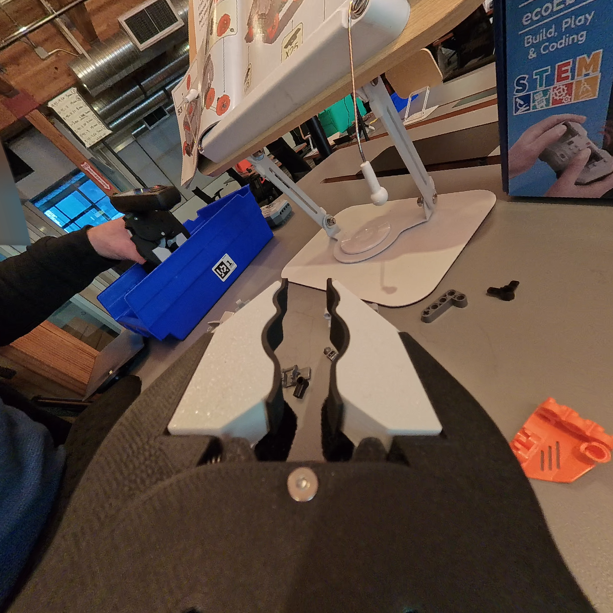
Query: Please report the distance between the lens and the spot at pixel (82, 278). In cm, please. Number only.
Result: 46.0
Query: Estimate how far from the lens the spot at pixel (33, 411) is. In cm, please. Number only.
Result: 34.6
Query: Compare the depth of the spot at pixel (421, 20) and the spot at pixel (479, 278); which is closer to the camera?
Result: spot at pixel (421, 20)
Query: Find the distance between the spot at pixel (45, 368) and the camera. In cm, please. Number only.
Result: 54.0
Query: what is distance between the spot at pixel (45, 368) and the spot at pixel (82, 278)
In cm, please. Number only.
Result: 24.5
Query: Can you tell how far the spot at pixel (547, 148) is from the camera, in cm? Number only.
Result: 19.0
